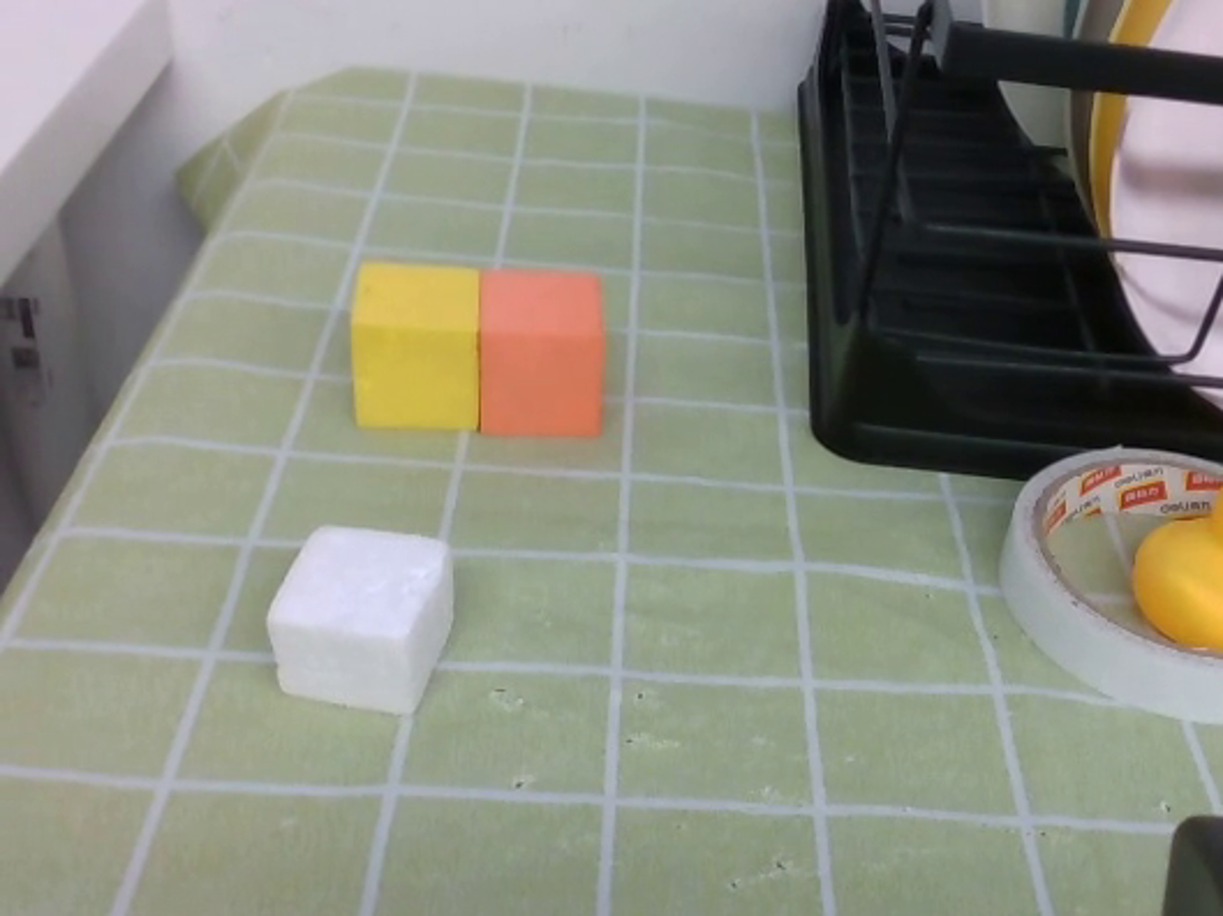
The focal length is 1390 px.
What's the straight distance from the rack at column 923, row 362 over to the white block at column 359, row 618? 170 mm
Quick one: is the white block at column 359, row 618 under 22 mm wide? no
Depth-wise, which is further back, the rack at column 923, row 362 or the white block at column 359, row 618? the rack
